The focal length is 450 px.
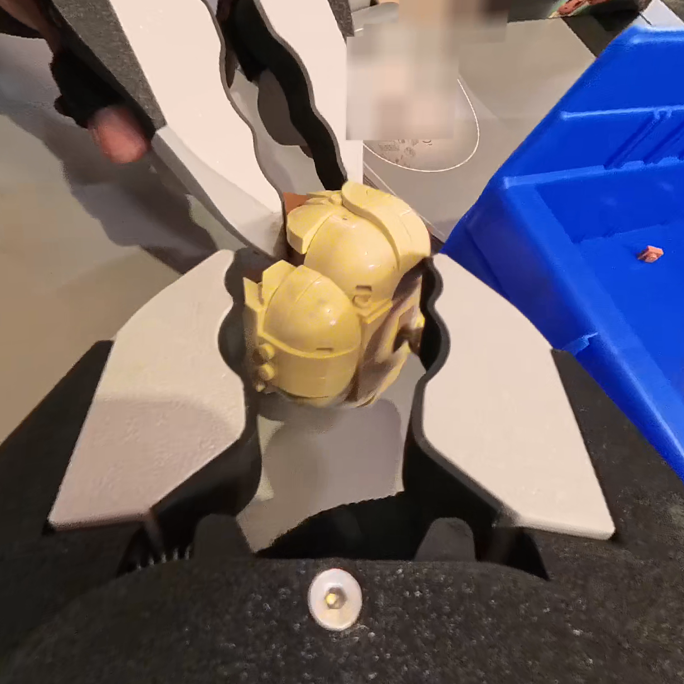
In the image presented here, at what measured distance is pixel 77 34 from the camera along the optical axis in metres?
0.103

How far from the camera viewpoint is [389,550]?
16.9 centimetres

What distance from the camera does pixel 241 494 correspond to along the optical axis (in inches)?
3.15

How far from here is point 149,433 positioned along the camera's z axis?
74 mm

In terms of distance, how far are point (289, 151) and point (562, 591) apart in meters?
0.236

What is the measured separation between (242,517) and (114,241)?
12.6cm

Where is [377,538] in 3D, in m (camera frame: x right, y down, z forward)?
(0.012, 0.068, 0.170)

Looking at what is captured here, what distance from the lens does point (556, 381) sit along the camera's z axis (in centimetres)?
8.7

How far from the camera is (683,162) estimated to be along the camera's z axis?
19.0 centimetres

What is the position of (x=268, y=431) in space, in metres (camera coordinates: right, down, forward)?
(-0.029, 0.033, 0.178)

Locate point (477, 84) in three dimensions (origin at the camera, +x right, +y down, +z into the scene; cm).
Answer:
(9.9, -19.2, 31.2)

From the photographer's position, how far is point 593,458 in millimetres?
74

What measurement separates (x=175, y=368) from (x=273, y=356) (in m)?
0.044

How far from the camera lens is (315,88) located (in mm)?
141

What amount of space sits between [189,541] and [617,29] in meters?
0.569

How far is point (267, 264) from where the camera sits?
0.178 meters
